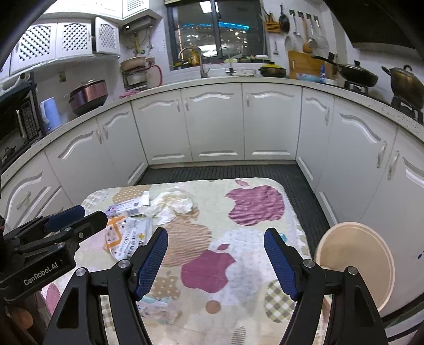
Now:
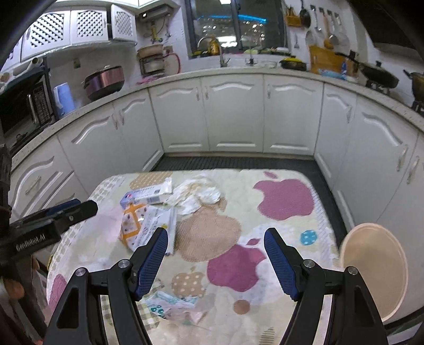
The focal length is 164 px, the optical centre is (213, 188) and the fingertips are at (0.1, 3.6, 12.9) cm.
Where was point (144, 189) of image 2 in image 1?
[125, 202]
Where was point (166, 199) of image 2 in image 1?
[144, 211]
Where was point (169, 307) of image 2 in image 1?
[145, 306]
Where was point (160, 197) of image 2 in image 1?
[139, 210]
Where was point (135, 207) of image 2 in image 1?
[116, 219]
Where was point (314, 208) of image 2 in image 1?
[284, 212]
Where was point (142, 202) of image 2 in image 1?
[123, 214]
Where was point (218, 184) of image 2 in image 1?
[192, 195]
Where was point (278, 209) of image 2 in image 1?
[248, 215]
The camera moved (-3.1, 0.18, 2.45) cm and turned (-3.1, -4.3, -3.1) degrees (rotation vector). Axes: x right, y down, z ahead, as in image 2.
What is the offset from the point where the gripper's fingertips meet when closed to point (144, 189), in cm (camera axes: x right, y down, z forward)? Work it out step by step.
In image 1: (125, 202)
Lens distortion: too large to triangulate
Depth by eye ≈ 34.5 cm
Right of the camera ≈ -15.4 cm
Down from the camera ≈ 0.2 cm
From the fingertips = (right, down, depth) − fingertips = (-15.4, 0.2, 34.5) − (0.1, 3.6, 12.9) = (-15.5, -3.4, 21.6) cm
Between the fingers? no
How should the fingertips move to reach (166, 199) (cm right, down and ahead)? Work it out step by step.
In image 1: (144, 211)
Lens distortion: small
With the camera's turn undone = (144, 211) rotated by (3.1, 4.3, 3.1) degrees = (158, 198)
Parallax in x = 158 − 166 = -8 px, too small to triangulate
Depth by eye ≈ 32.1 cm
Right of the camera ≈ -9.5 cm
Down from the camera ≈ 2.3 cm
From the fingertips = (right, down, depth) − fingertips = (-9.5, 2.3, 32.1) − (0.1, 3.6, 12.9) = (-9.6, -1.3, 19.2) cm
Between the fingers? no
